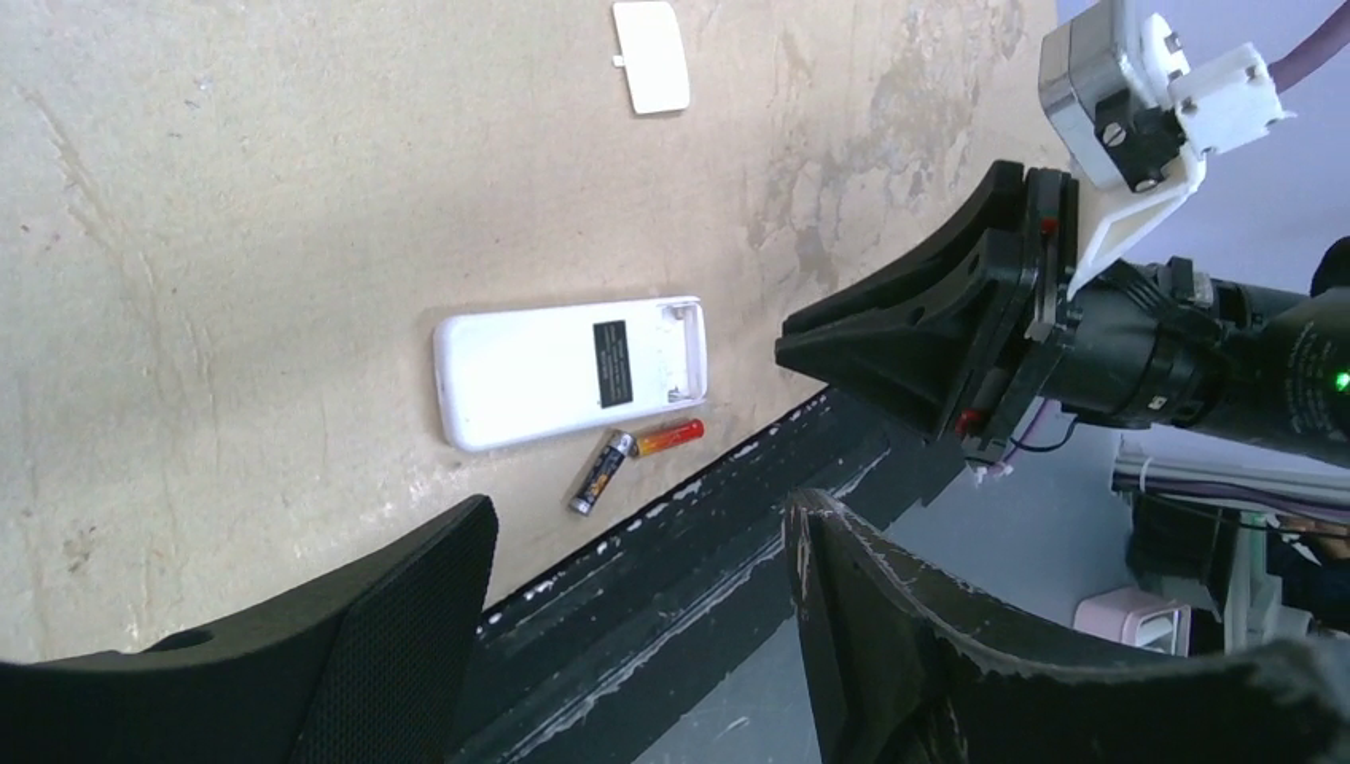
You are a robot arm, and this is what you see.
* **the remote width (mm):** 52
